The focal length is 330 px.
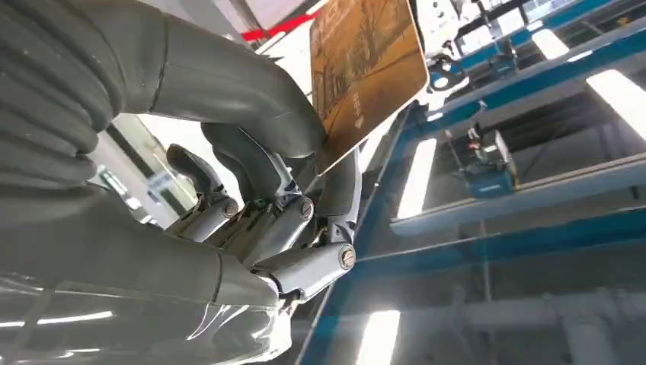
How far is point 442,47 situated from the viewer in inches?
72.95

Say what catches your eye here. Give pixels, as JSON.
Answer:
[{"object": "card", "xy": [366, 71]}]

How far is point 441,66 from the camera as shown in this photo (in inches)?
77.12
